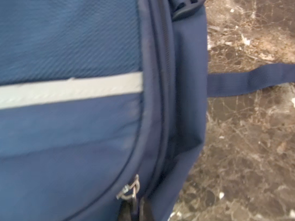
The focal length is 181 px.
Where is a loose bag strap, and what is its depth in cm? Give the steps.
Pixel: (276, 73)
Opposite edges: (275, 63), (278, 84)
Size in pixels = √((278 - 275)² + (84 - 63)²) = 21 px
Actual size ≈ 2.1 cm
Distance from the camera = focal length × actual size / size in pixels = 181 × 2.1 / 21 = 18.1 cm
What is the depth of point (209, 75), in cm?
19.5
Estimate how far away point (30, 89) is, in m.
0.08
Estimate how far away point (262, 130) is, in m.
0.18
